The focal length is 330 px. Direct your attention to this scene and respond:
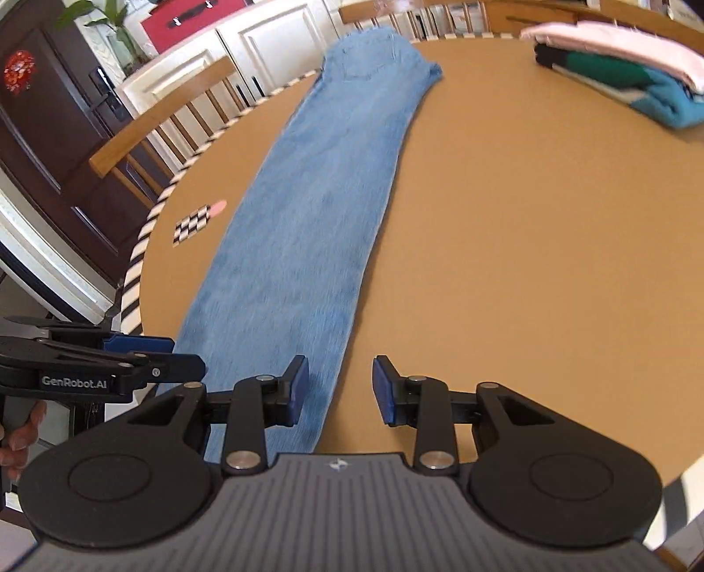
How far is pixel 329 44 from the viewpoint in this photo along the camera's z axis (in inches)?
40.54

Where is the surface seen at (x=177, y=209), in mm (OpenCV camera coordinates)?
(-234, -118, 401)

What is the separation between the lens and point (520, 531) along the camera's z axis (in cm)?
3.6

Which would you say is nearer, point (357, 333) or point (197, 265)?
point (357, 333)

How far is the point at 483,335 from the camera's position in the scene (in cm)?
16.5

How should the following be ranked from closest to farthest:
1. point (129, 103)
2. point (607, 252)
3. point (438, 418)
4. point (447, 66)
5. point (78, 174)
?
point (438, 418) < point (607, 252) < point (447, 66) < point (129, 103) < point (78, 174)

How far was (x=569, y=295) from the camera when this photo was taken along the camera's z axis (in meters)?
0.158

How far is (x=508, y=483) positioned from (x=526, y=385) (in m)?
0.112

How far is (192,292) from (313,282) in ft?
0.427

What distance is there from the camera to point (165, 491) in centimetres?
4.4

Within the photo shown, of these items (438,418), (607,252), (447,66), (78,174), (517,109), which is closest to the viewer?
(438,418)

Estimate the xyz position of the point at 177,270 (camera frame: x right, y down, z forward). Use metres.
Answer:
(-0.173, -0.025, 0.304)

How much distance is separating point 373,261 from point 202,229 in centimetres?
21.7

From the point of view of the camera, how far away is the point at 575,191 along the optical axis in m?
0.196

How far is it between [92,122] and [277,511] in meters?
1.941

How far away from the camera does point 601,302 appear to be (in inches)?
5.80

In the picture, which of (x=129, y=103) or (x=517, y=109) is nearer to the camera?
(x=517, y=109)

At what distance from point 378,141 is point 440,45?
441 millimetres

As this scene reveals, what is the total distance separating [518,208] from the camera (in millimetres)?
205

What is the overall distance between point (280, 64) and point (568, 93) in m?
1.128

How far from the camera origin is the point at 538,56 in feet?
1.123

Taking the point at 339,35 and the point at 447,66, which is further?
the point at 339,35

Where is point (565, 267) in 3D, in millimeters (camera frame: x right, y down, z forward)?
(132, -17, 168)
